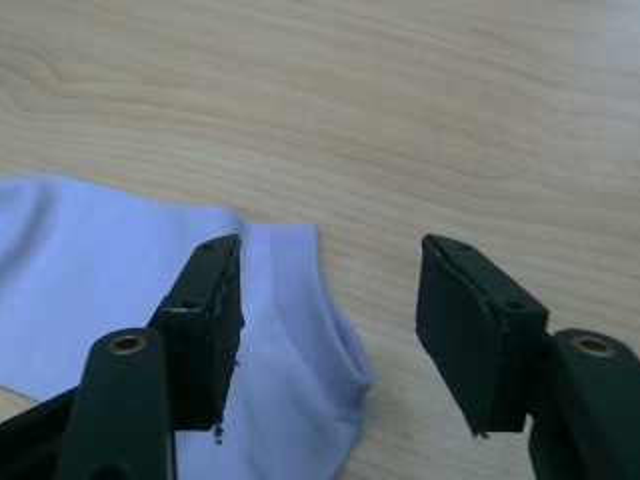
Pixel (361, 371) closer than pixel (359, 25)? Answer yes or no.
Answer:
yes
Which lies at the greater depth: pixel (385, 119) or pixel (57, 317)?
Answer:
pixel (385, 119)
In the actual world, pixel (385, 119) is how far from pixel (57, 317), in inches?
Answer:
6.0
Between pixel (9, 403) and pixel (251, 307), how far is it, in inches?
Answer:
3.3
how far is it pixel (359, 25) to pixel (359, 295)
(in inches)
Answer:
6.1
depth of pixel (359, 295)
(in inches)
Answer:
5.9
is the camera less than 3 in away from pixel (251, 307)
Answer yes or no.
Answer:
no
Please report the distance between the lens and pixel (9, 403). (in inches)
Answer:
5.2
